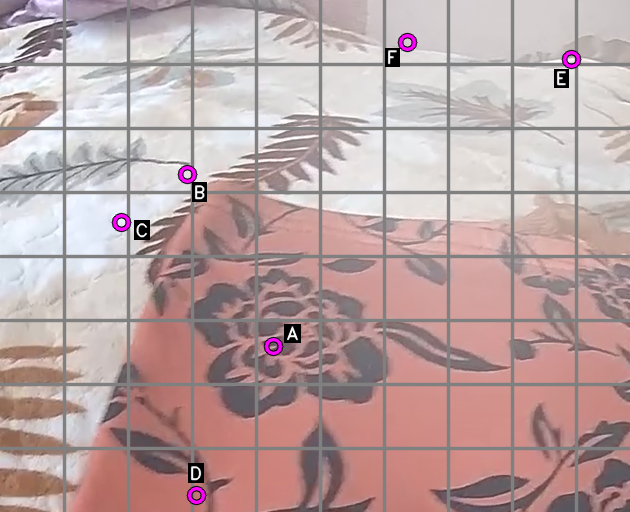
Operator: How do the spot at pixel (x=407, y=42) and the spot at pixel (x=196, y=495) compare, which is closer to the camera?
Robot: The spot at pixel (x=196, y=495)
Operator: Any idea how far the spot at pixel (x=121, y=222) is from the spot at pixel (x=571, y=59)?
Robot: 515 mm
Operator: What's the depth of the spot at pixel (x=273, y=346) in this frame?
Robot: 207 mm
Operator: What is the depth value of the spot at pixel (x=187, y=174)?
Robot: 347 mm
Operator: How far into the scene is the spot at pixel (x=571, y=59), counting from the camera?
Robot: 565 mm
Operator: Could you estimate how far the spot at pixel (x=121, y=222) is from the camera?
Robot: 307 mm
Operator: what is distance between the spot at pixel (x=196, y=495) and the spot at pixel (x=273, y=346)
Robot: 67 mm
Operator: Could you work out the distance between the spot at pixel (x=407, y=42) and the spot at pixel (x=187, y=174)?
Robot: 364 mm
